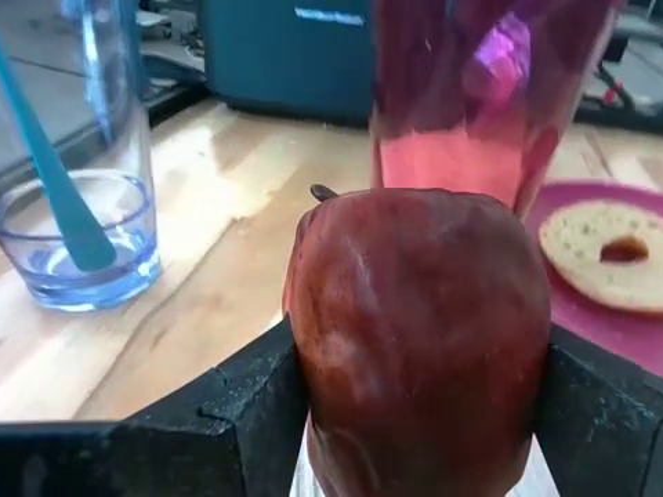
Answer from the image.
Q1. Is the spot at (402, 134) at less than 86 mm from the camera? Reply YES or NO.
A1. NO

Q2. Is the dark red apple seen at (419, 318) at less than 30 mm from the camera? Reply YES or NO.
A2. NO

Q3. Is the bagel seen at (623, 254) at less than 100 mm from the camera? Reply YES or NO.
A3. NO

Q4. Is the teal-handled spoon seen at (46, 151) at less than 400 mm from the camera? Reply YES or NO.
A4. YES

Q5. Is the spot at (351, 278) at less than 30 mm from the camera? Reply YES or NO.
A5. NO

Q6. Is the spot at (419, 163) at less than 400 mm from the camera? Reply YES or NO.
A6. YES

